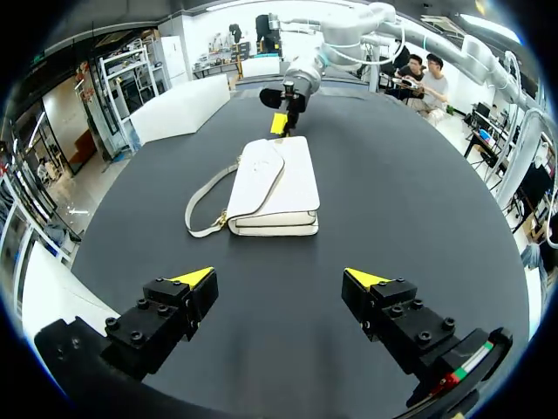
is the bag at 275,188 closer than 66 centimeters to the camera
yes
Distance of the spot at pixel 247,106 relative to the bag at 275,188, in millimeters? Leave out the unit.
629
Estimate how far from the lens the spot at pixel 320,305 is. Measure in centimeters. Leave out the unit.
21.7
